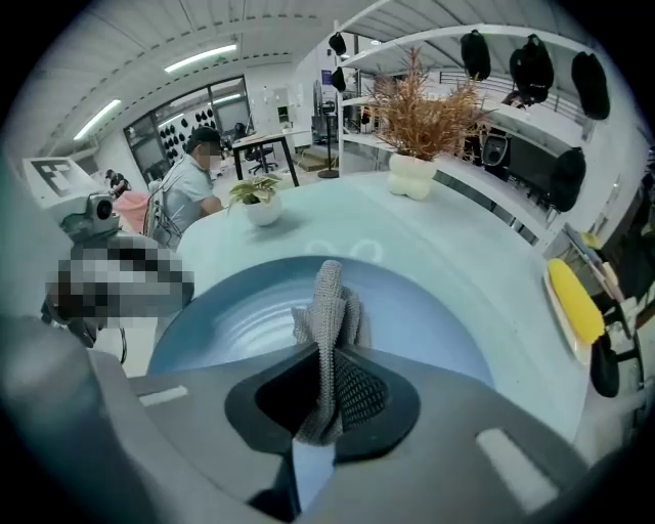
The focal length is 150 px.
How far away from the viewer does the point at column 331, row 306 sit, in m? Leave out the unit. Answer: 0.109
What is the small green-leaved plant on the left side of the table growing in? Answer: The small green-leaved plant is in a white pot.
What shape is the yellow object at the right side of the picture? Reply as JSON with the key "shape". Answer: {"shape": "oval"}
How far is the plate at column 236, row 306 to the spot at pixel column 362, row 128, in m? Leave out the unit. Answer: 5.268
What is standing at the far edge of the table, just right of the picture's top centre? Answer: A dry brown plant in a pale pot
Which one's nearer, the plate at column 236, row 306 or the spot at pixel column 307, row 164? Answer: plate at column 236, row 306
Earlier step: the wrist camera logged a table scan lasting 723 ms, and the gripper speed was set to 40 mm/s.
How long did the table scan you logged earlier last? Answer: The table scan lasted 723 ms.
